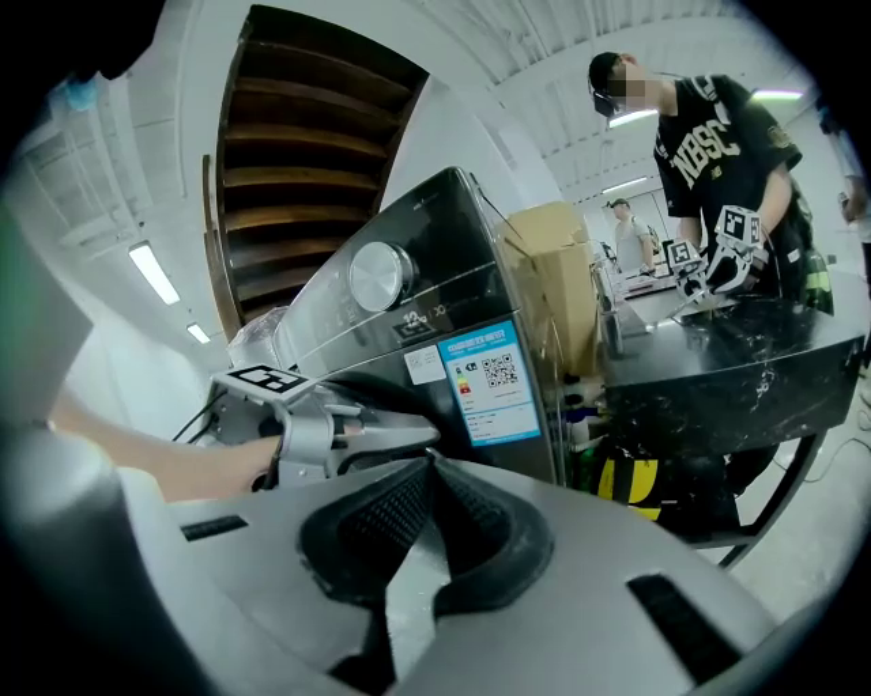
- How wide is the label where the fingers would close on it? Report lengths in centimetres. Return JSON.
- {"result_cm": 6.6}
